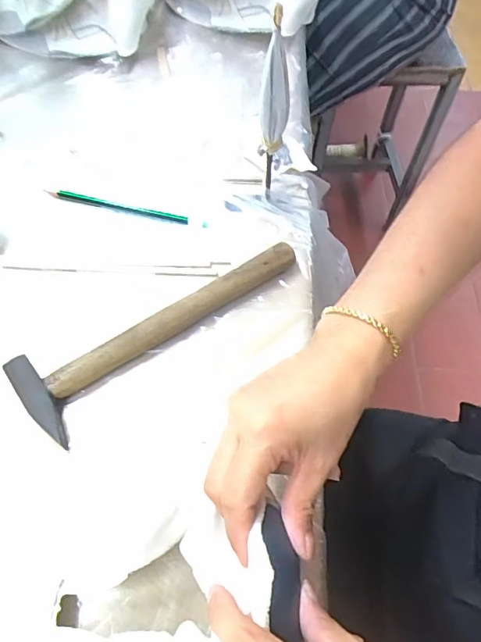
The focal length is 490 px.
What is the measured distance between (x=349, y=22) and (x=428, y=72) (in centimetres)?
26.0

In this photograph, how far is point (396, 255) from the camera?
0.316 m

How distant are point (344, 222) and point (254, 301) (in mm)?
1184

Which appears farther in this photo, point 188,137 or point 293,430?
point 188,137

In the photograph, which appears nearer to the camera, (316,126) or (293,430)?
(293,430)

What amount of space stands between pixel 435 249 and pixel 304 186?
21.3cm

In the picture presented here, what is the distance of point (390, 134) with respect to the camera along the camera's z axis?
153.2 cm

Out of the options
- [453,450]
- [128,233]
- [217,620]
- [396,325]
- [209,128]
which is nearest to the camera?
[217,620]

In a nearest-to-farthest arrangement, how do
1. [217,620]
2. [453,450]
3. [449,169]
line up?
1. [217,620]
2. [449,169]
3. [453,450]

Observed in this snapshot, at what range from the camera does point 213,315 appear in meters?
0.412

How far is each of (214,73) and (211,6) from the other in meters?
0.122

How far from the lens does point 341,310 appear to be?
0.313 metres

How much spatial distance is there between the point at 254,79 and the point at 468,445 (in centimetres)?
46.6

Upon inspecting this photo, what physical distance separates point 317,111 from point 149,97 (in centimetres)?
45.8

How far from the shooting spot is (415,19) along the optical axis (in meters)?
0.898

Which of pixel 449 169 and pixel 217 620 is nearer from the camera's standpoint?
pixel 217 620

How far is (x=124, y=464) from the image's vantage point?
350mm

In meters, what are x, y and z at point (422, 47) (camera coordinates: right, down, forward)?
(0.351, -0.529, 0.949)

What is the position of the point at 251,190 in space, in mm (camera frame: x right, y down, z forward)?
(11, -131, 494)

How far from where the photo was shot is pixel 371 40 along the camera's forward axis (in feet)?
2.919

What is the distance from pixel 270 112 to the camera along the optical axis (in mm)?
392

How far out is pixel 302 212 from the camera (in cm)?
47.7

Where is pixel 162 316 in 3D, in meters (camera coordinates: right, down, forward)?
(-0.062, -0.003, 0.393)
